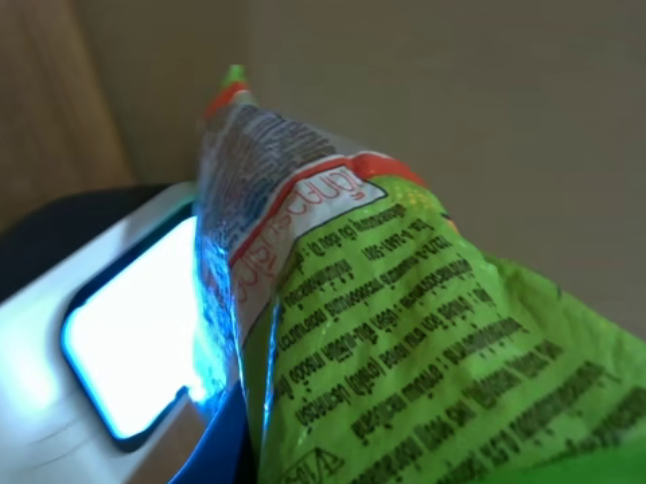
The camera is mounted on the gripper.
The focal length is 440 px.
[INFO] depth order point (x=481, y=188) vs point (x=634, y=141) - farther: Point (x=481, y=188).
[INFO] estimated depth of point (x=14, y=124): 0.16 metres.
[INFO] estimated depth of point (x=3, y=300): 0.12 metres.
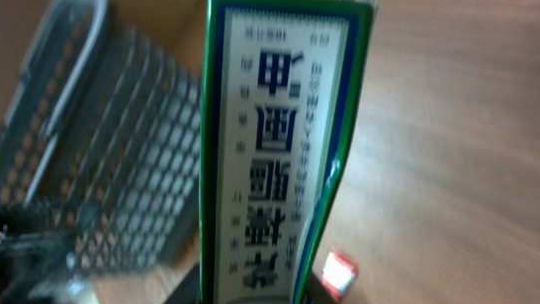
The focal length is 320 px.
[INFO] depth order point (x=0, y=212) vs point (x=135, y=294) - farther: Point (x=135, y=294).
[INFO] estimated depth of point (x=453, y=88): 0.36 metres.
[INFO] estimated depth of point (x=342, y=300): 0.37 metres.
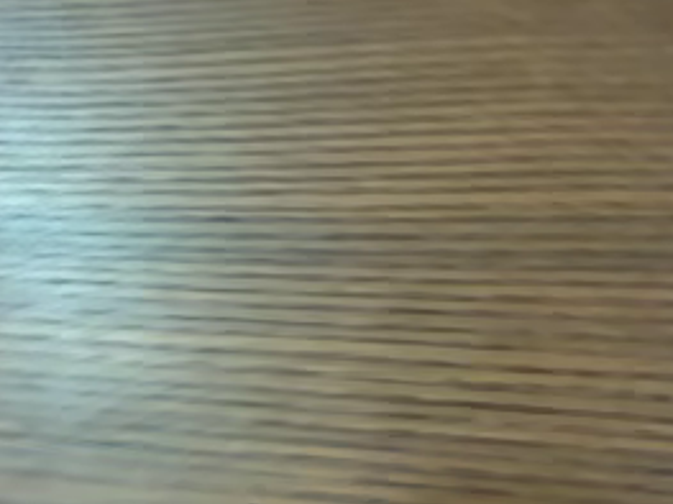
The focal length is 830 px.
[INFO] estimated depth of point (x=615, y=420): 0.12 metres.
[INFO] estimated depth of point (x=172, y=131): 0.14 metres.
